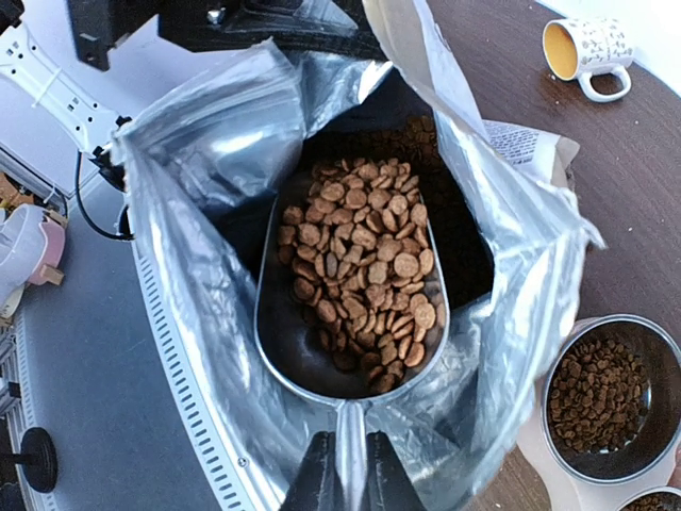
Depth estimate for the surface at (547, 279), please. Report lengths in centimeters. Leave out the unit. 7.3
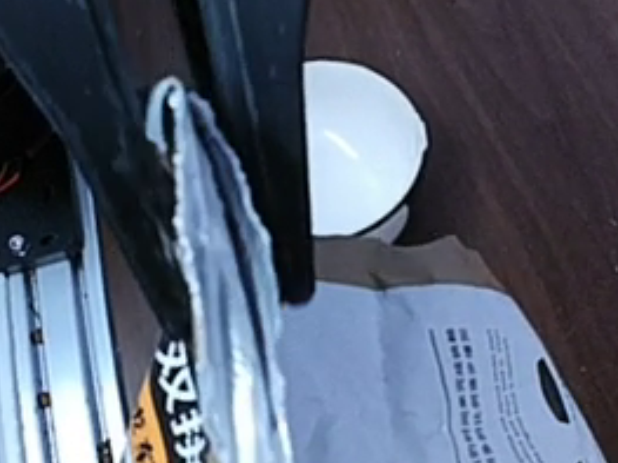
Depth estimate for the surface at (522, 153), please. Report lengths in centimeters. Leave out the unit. 45.0
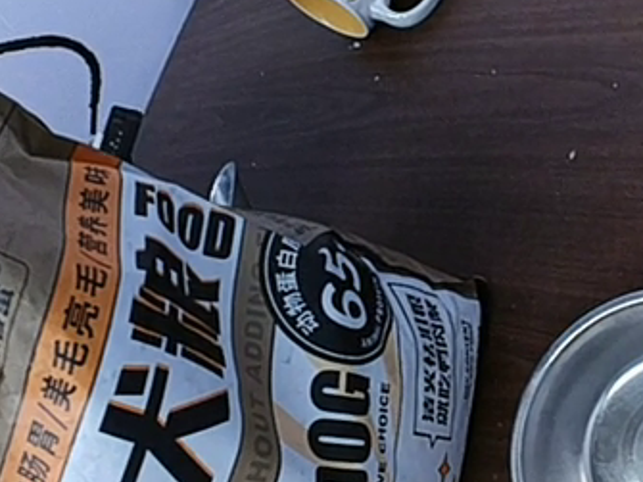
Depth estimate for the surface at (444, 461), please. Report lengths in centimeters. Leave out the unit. 30.3
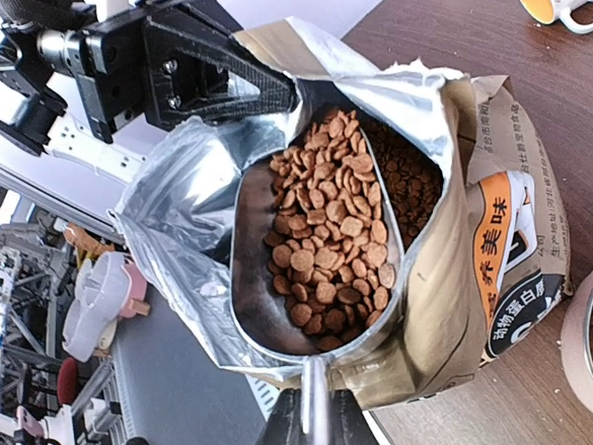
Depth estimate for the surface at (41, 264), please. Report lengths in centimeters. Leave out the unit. 109.2
